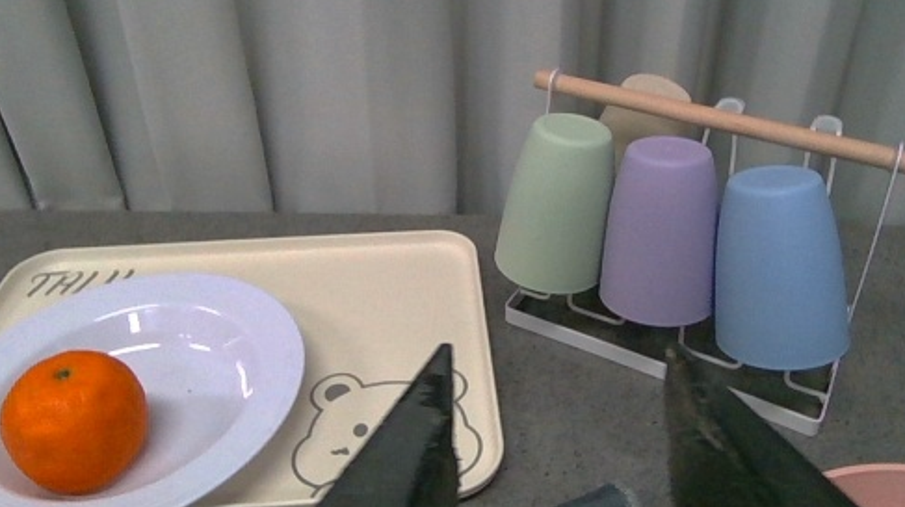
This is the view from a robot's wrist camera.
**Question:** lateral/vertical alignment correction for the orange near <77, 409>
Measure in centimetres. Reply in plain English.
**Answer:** Just 22.8cm left and 22.8cm down.

